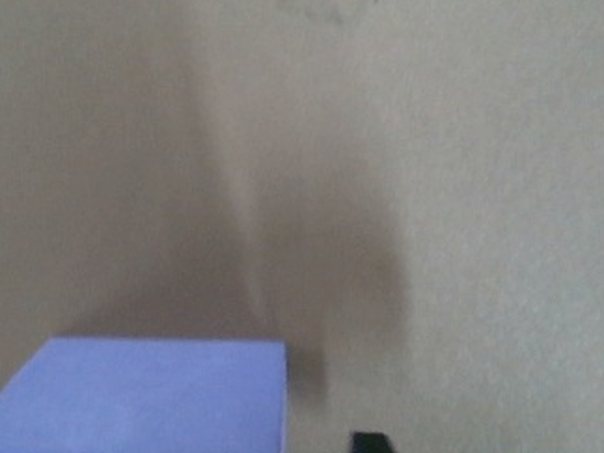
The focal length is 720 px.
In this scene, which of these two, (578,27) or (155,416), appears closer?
(155,416)

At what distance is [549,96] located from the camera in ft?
0.55

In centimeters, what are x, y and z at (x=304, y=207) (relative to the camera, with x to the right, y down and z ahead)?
(0.0, -0.4, 17.2)

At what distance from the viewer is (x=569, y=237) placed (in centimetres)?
17.4

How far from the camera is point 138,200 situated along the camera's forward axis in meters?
0.17

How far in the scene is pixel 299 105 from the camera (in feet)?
0.55

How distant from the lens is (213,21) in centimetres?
16.4

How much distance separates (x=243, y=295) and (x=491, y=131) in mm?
68

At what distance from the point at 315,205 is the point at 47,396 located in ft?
0.24

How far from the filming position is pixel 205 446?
0.13 meters

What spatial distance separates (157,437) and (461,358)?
0.265 feet

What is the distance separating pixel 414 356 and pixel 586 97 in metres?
0.07

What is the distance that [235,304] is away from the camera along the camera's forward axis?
0.579ft

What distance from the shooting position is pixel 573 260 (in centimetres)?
17.5

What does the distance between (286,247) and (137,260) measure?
0.120 ft

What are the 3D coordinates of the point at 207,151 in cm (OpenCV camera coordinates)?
(-2.2, -1.8, 16.9)

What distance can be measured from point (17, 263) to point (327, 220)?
0.08 meters

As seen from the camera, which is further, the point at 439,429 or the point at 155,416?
the point at 439,429

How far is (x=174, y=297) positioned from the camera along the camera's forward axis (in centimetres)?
17.6

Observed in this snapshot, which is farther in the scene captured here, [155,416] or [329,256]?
[329,256]

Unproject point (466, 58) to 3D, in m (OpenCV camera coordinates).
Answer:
(0.036, -0.037, 0.166)
